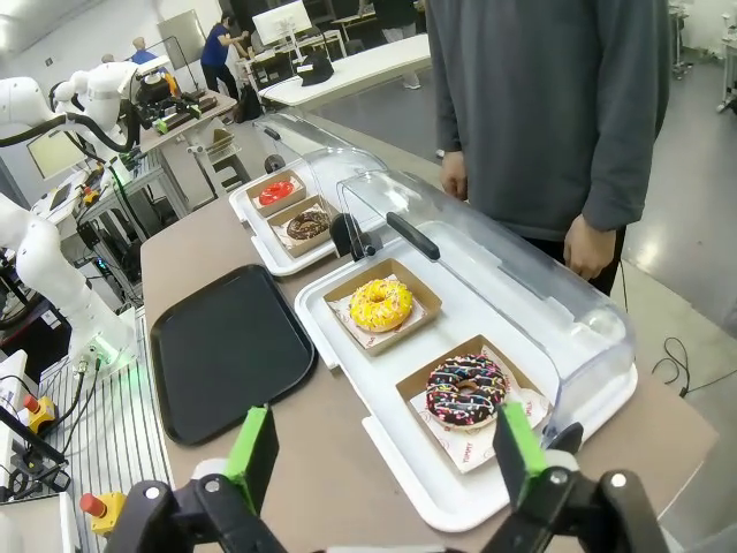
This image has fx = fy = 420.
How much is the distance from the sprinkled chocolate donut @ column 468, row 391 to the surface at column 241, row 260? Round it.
approximately 56 cm
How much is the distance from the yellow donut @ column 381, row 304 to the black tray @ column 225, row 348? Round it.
approximately 28 cm
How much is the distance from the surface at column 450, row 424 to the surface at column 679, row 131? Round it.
approximately 304 cm
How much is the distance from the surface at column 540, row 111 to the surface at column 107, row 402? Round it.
approximately 107 cm
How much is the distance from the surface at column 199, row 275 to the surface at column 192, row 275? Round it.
approximately 2 cm
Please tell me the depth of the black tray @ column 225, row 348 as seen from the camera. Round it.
approximately 65 cm
